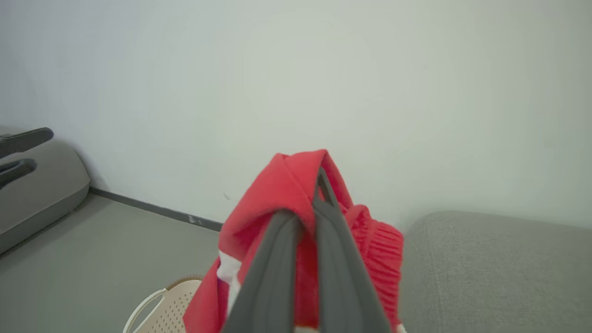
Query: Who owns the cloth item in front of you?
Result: I can't tell from the photo.
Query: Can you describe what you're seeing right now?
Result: My gripper is at a bunched red cloth with some white on it, above a pale perforated basket, with grey furniture and a plain pale wall behind.
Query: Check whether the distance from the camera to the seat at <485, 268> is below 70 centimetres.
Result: yes
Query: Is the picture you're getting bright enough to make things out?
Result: Yes, it's evenly lit.
